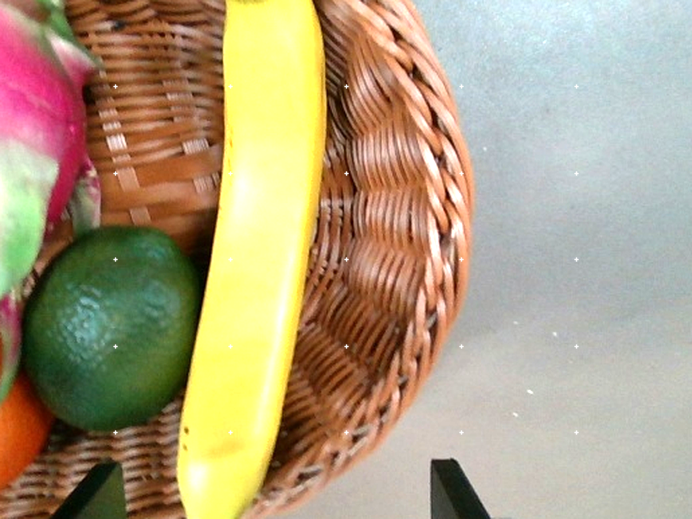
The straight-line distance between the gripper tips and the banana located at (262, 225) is 82 mm.
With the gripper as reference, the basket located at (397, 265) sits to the right.
